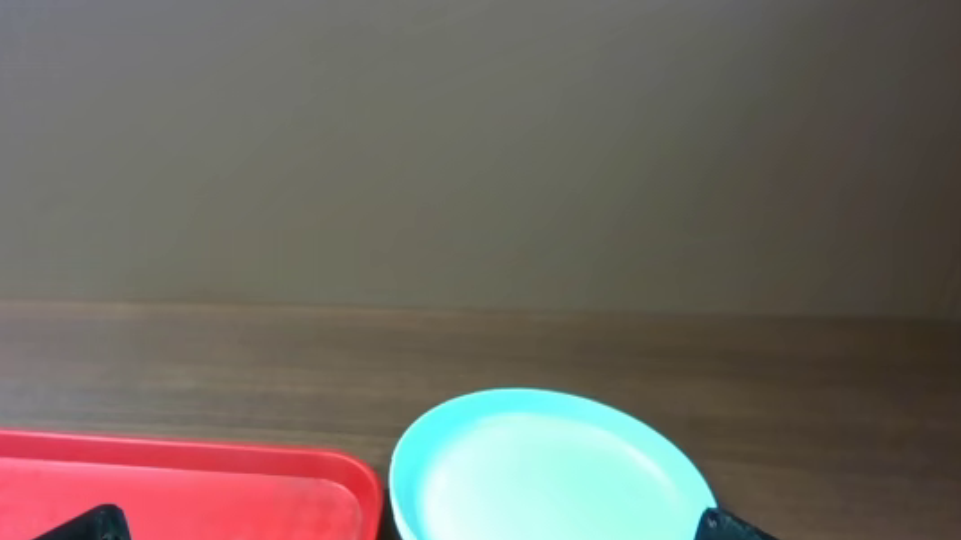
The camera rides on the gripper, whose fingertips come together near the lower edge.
* **the plates at column 543, row 512 lateral position vs fingertips (centimetres):** 8 right
* **fingertip approach offset of the plates at column 543, row 512 (centimetres):** 20
